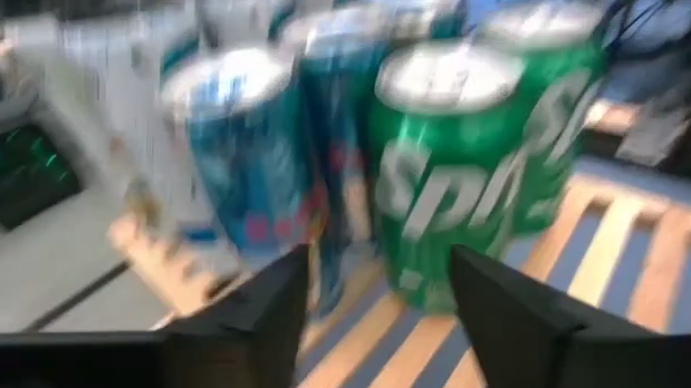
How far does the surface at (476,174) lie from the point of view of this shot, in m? 0.133
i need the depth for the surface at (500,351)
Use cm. 7.7
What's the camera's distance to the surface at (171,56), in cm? 15.2
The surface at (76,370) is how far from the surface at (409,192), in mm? 124
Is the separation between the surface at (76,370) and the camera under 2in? yes
